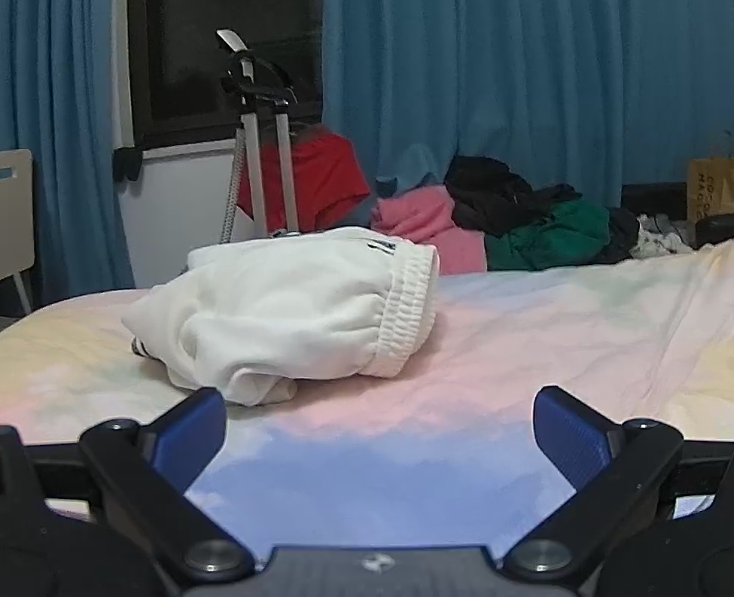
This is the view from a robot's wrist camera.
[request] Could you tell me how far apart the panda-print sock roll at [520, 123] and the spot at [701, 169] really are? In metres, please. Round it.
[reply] Not in view.
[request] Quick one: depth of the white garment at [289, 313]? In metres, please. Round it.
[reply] 0.5
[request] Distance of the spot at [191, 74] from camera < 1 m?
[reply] No.
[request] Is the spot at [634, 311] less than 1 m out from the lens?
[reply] Yes.
